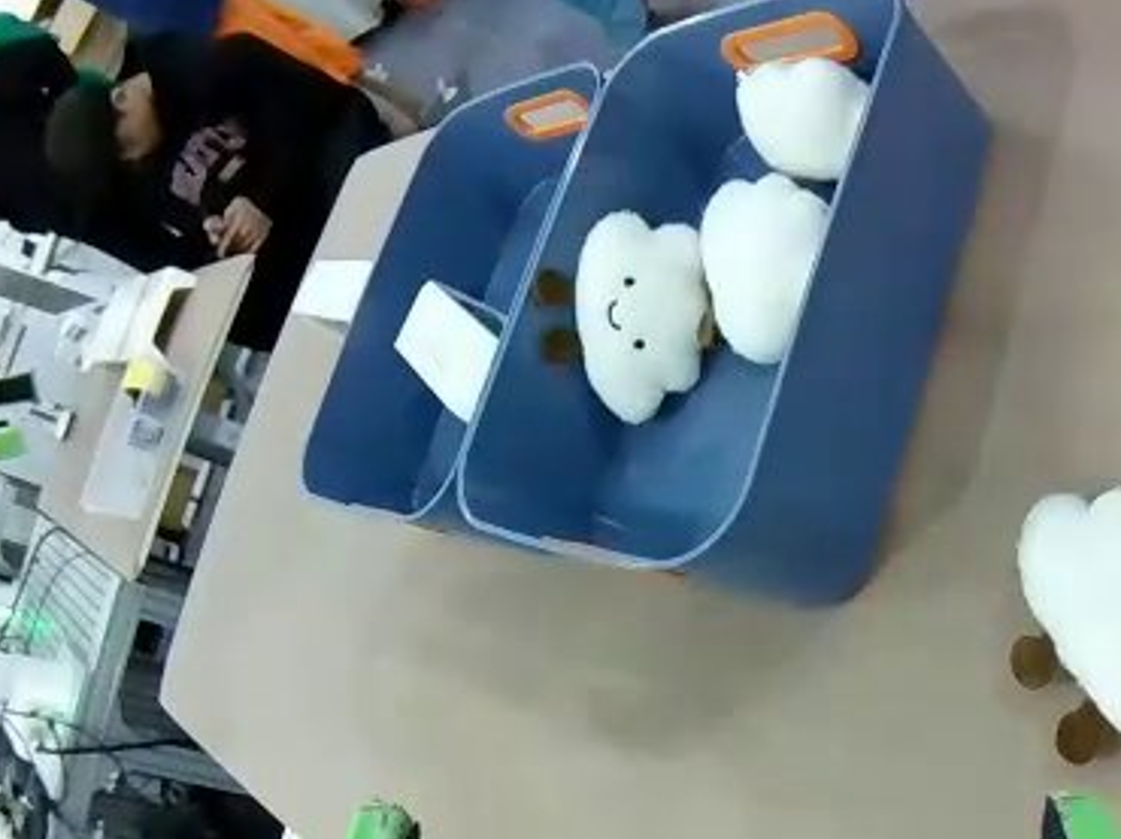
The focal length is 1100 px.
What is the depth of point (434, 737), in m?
0.645
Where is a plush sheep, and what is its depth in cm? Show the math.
Location: (640, 280)
Edges: (642, 222), (642, 422)
Span in the image = 422 − 222 = 200 px
Actual span ≈ 10.1 cm
Depth = focal length × actual span / span in the image = 1100 × 10.1 / 200 = 55.5 cm
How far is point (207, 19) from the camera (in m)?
2.565
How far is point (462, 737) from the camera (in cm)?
62.6
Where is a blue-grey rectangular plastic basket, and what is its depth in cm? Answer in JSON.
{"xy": [755, 486], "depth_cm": 39.2}
